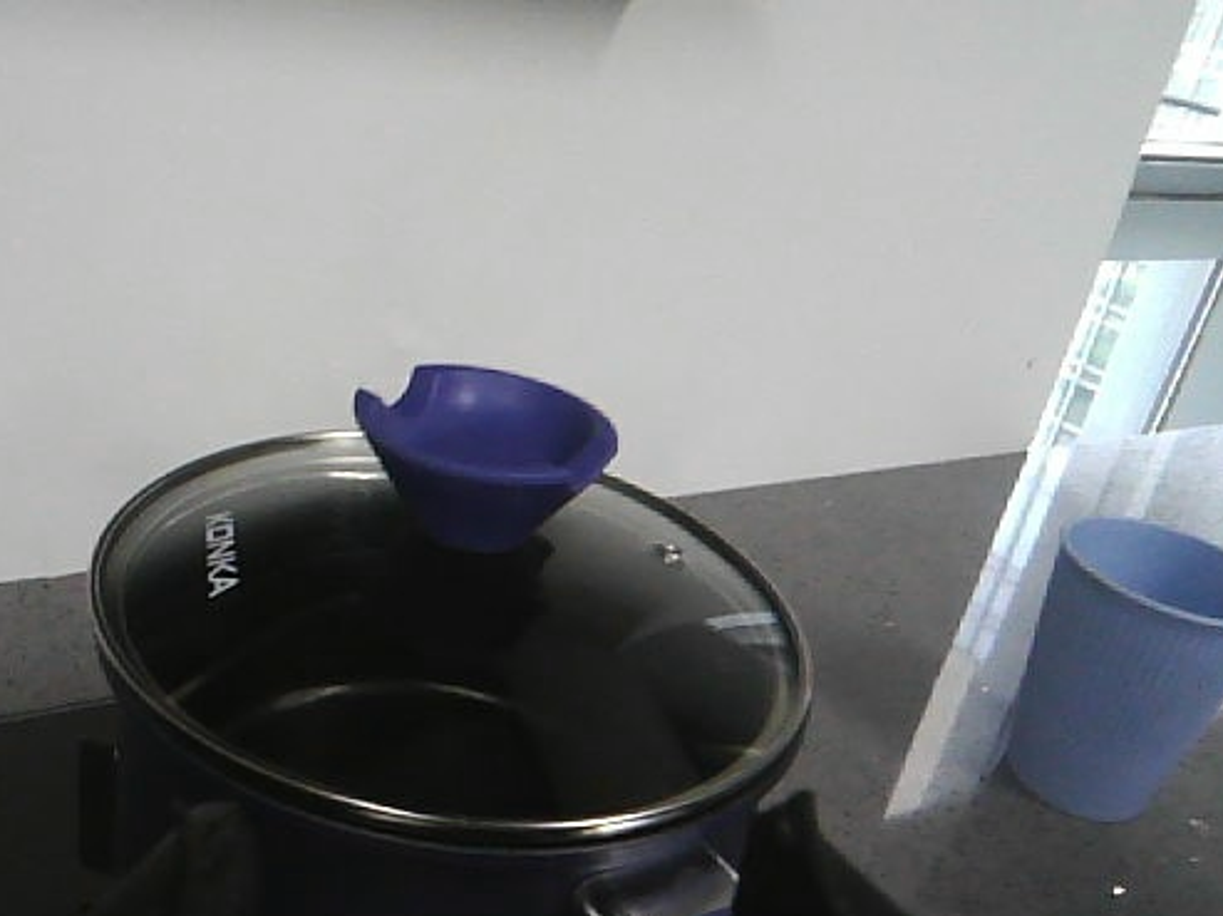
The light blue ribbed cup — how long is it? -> Maybe 12.2 cm.
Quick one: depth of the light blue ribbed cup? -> Approximately 44.9 cm.
